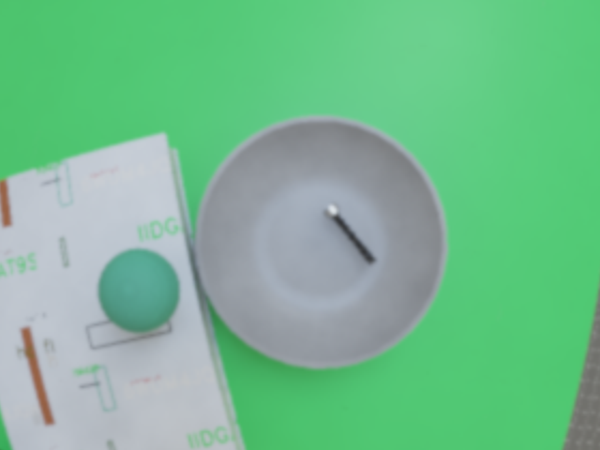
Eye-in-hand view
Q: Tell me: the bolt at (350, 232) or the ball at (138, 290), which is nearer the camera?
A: the ball
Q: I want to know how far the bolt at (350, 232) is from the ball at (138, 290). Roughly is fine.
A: ~123 mm
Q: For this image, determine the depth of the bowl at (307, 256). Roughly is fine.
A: ~280 mm
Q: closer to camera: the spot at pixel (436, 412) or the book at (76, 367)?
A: the book at (76, 367)
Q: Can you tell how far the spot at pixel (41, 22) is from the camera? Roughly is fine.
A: ~292 mm
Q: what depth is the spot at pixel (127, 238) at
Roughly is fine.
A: ~247 mm
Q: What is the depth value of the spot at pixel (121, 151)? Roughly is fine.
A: ~252 mm
